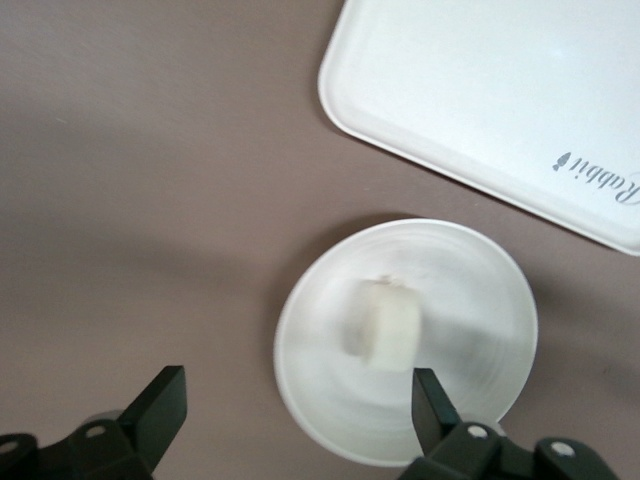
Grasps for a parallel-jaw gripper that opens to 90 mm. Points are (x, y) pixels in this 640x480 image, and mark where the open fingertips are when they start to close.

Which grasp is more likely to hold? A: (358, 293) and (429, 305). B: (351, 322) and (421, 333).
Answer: B

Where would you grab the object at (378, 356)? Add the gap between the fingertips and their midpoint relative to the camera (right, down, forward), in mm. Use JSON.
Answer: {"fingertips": [[354, 315], [422, 334]], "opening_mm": 57, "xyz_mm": [50, 62, 298]}

